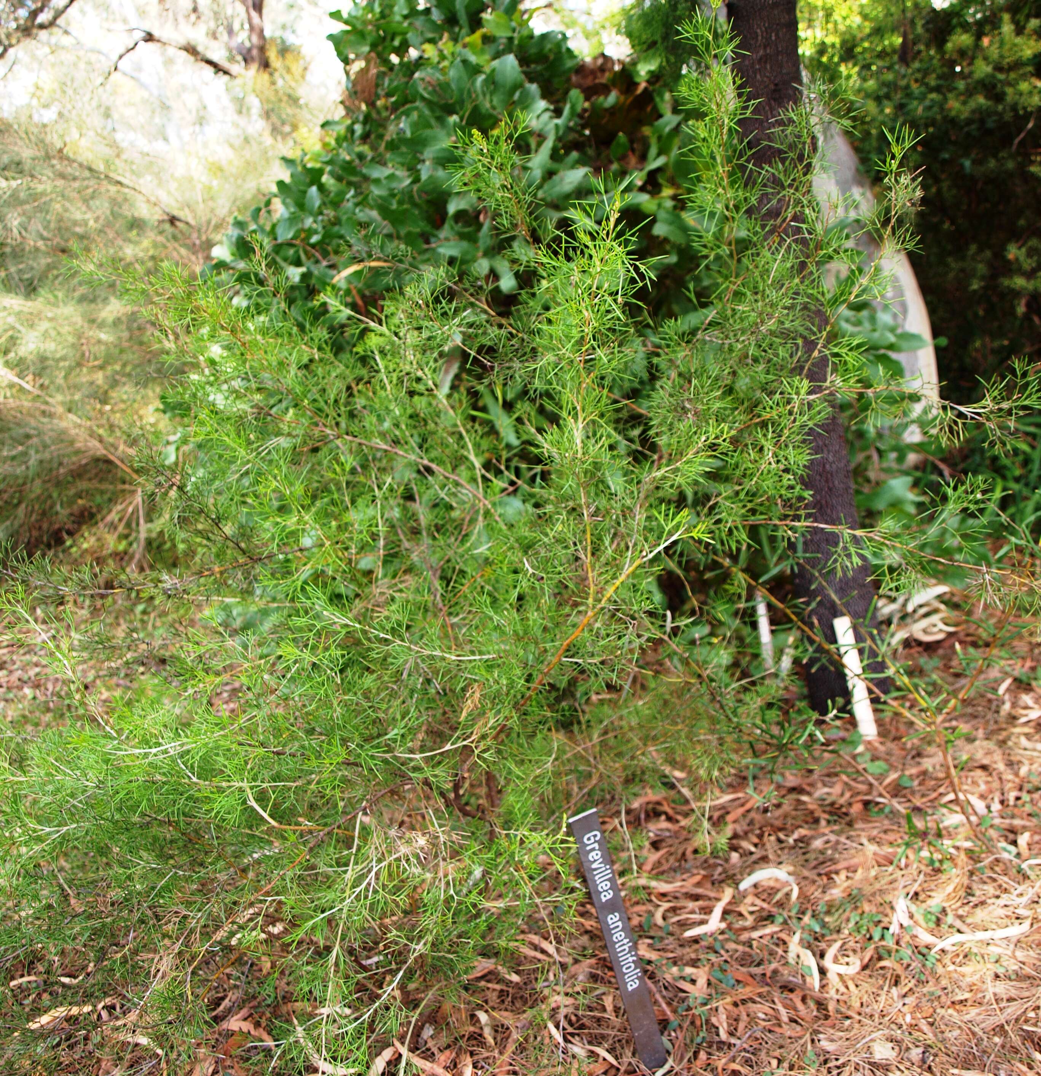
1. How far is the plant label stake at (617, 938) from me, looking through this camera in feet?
4.6
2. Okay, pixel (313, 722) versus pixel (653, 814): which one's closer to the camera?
pixel (313, 722)
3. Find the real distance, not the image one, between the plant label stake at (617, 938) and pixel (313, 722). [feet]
1.6
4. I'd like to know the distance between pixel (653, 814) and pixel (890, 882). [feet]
1.3
